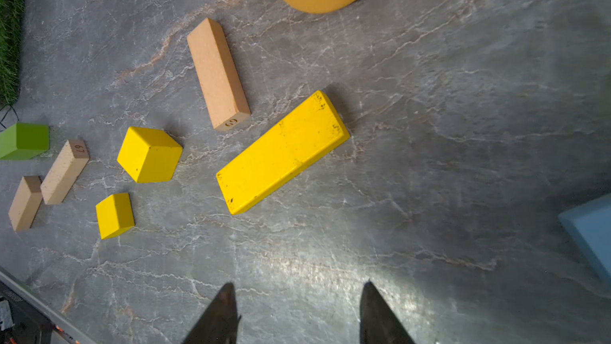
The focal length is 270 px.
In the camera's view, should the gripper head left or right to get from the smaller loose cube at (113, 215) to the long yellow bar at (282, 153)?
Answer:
right
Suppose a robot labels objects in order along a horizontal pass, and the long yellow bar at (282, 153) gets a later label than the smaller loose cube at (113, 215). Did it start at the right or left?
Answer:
left
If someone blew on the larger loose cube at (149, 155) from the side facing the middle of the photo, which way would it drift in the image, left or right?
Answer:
left
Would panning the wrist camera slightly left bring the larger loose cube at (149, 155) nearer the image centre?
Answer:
yes
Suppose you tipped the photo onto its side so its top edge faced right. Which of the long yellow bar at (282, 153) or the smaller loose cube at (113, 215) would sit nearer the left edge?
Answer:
the smaller loose cube
